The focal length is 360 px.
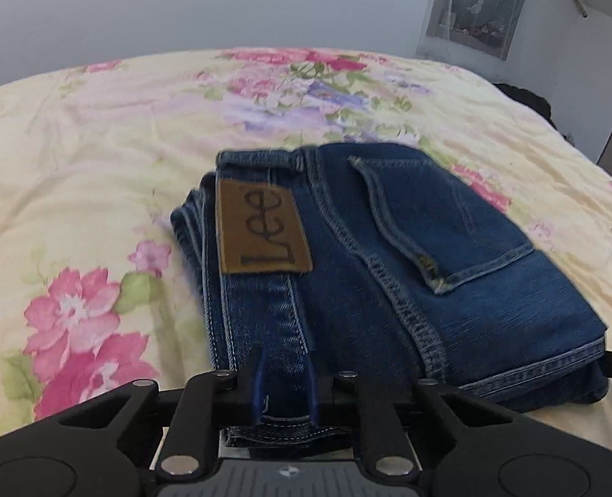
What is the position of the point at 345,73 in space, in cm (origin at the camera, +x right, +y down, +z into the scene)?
(7.2, -30.6, 58.0)

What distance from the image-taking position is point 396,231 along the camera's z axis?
0.801ft

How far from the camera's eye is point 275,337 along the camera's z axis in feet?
0.575

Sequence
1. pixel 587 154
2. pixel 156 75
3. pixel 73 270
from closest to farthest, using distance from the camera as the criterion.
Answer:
pixel 73 270 → pixel 156 75 → pixel 587 154

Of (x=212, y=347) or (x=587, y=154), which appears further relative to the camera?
(x=587, y=154)

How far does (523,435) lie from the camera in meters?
0.060

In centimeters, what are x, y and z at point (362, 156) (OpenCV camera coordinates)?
(4.7, -7.6, 29.3)

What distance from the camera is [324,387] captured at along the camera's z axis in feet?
0.333

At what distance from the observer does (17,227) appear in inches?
9.24

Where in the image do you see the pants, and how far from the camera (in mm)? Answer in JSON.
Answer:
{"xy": [408, 259], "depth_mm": 224}

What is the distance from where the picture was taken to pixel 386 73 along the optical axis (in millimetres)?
629

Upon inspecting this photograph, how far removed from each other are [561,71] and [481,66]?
1.054 metres

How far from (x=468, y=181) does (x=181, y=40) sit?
1568 millimetres

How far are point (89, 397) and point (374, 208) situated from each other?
220 mm

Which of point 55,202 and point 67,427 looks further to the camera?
point 55,202

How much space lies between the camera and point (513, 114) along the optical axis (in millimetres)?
642

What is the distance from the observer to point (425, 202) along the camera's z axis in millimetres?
274
